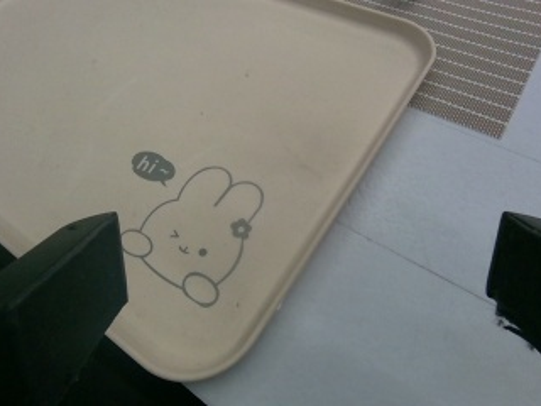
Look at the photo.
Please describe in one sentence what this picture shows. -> A beige tray printed with a winking cartoon rabbit lies on a pale surface beside a woven mat, with two dark gripper fingers visible at the edges of the view.
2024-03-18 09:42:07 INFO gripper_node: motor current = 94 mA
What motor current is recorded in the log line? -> 94 mA
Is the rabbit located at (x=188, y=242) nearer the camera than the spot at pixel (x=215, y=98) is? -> yes
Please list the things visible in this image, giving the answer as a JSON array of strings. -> ["beige tray with a cartoon print", "woven striped mat", "pale surface", "two dark gripper fingers"]
